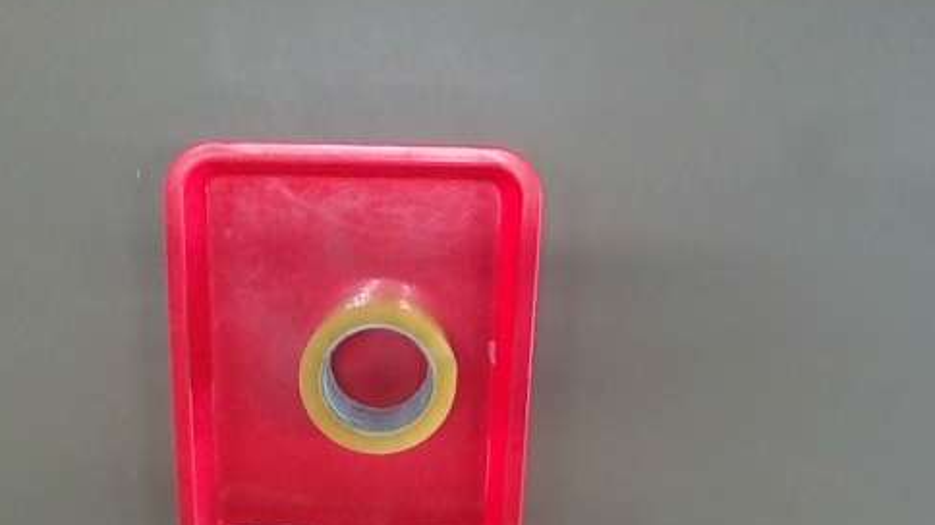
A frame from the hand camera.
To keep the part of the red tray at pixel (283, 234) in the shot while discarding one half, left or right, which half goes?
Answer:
Right
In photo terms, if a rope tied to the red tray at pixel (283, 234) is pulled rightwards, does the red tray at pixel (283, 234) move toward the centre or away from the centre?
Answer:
Toward the centre
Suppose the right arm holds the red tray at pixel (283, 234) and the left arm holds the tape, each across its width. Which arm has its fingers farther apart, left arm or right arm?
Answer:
Right arm
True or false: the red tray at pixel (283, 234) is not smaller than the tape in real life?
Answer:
True
